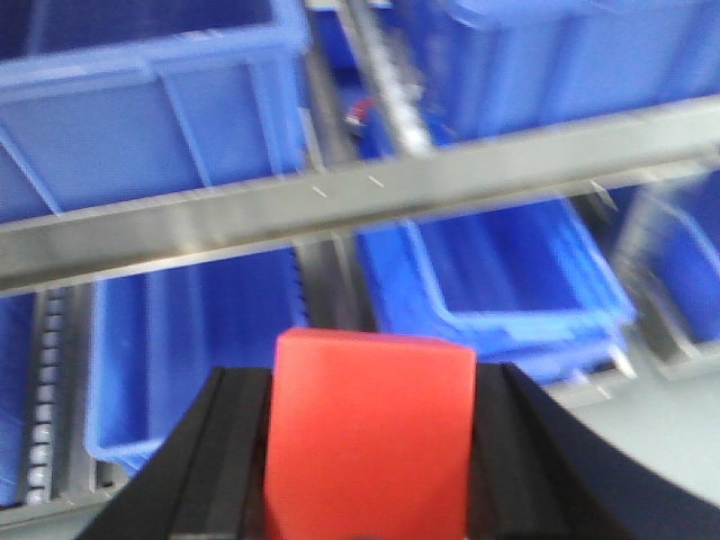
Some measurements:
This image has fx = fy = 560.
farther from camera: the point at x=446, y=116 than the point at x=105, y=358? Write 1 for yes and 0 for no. 0
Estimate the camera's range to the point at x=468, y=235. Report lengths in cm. Around 113.2 centimetres.
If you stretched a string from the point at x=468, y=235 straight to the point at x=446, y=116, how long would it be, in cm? Around 55.3 centimetres, point to point.
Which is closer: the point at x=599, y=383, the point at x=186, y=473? Closer: the point at x=186, y=473
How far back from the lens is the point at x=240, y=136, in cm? I'd estimate 50.6 centimetres.
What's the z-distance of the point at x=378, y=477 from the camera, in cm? Estimated at 10.0 centimetres.
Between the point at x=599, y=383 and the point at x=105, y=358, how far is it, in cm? About 85.9 centimetres.
